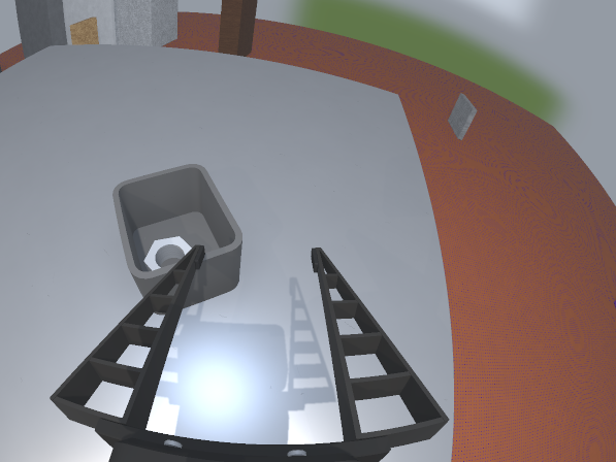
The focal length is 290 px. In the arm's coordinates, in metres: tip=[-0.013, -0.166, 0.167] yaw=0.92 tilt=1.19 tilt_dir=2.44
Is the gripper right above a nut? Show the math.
Nut: at (165, 252)
Where the gripper would land if it went straight down: (249, 304)
Error right in the picture ≈ -0.076 m
Error up in the picture ≈ 0.034 m
Picture right, in the arm's axes = (cos(yaw), sin(yaw)) = (cos(0.92), sin(0.92)) = (0.606, 0.796)
Picture up, in the arm's axes = (-sin(yaw), cos(yaw)) = (-0.796, 0.606)
Move = error right × picture right + error up × picture up = -0.076 × (0.606, 0.796) + 0.034 × (-0.796, 0.606) = (-0.073, -0.040) m
Target = tip + move = (-0.013, -0.166) + (-0.073, -0.040) = (-0.086, -0.206) m
Length of the move = √((-0.073)² + (-0.040)²) = 0.083 m
Lined up (within 0.02 m)? 0.083 ≥ 0.02, so no
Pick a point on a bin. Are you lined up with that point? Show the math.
Bin: at (184, 216)
Where the gripper would land if it went straight down: (249, 304)
Error right in the picture ≈ -0.071 m
Error up in the picture ≈ 0.087 m
Picture right, in the arm's axes = (cos(yaw), sin(yaw)) = (cos(0.92), sin(0.92)) = (0.606, 0.796)
Picture up, in the arm's axes = (-sin(yaw), cos(yaw)) = (-0.796, 0.606)
Move = error right × picture right + error up × picture up = -0.071 × (0.606, 0.796) + 0.087 × (-0.796, 0.606) = (-0.112, -0.004) m
Target = tip + move = (-0.013, -0.166) + (-0.112, -0.004) = (-0.125, -0.170) m
Length of the move = √((-0.112)² + (-0.004)²) = 0.112 m
Lined up (within 0.02 m)? 0.112 ≥ 0.02, so no
